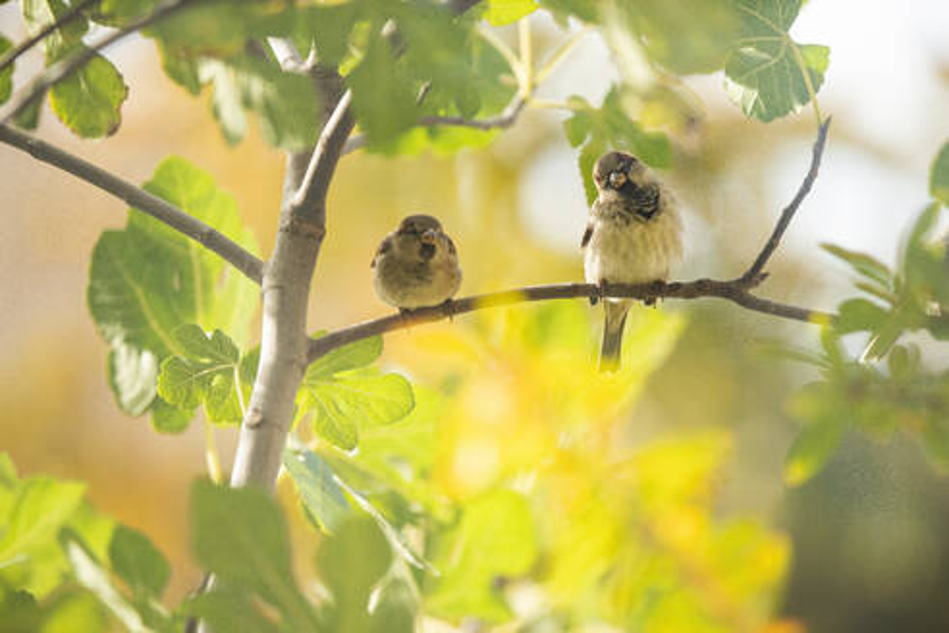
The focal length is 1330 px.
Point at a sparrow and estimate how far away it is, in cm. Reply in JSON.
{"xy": [627, 238], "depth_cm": 82.9}
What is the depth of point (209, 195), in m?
0.527
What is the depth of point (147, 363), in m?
0.521
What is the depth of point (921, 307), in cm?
39.9
